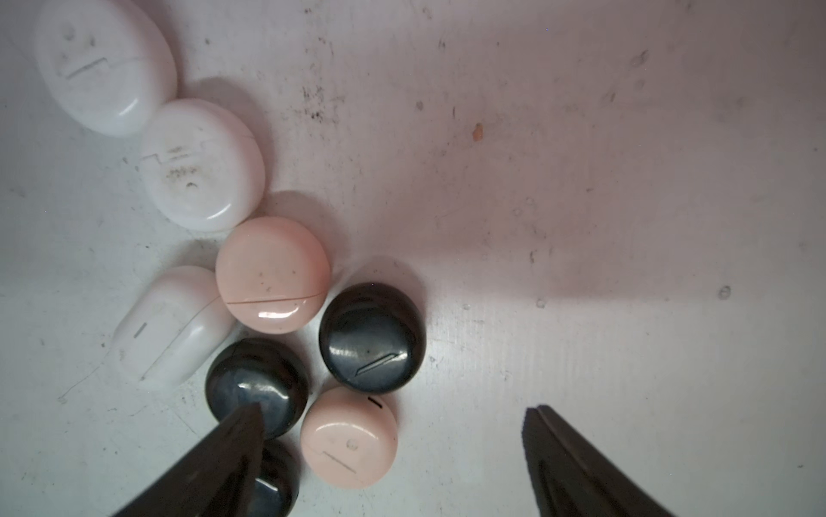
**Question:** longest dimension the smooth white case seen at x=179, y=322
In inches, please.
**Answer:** ~2.4 inches

